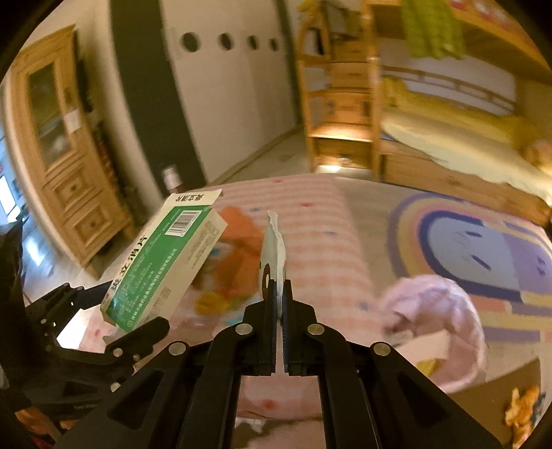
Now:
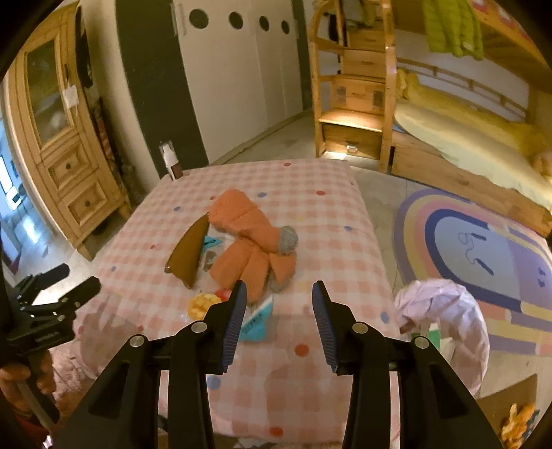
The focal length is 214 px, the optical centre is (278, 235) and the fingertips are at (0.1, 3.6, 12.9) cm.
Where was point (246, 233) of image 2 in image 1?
[241, 243]
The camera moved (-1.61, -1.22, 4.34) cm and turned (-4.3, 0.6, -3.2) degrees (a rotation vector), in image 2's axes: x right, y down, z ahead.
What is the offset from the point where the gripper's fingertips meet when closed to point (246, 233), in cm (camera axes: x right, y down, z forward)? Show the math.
In image 1: (241, 243)
Lens distortion: small
Without the rotation = (241, 243) rotated by (4.3, -0.6, 3.2) degrees = (239, 225)
Disparity in y = 225 − 233 = -8 px, too small to triangulate
Estimated depth ≈ 23.5 cm
Right of the camera = (x − centre x) × depth / focal length = (246 − 278) × 23.5 / 214 = -3.5 cm
Down from the camera = (y − centre y) × depth / focal length = (233 − 235) × 23.5 / 214 = -0.2 cm
From the fingertips = (right, down, depth) − fingertips = (-3.5, -0.2, 23.5) − (0.1, 3.6, 12.9) = (-3.6, -3.8, 10.6) cm
Between the fingers? no
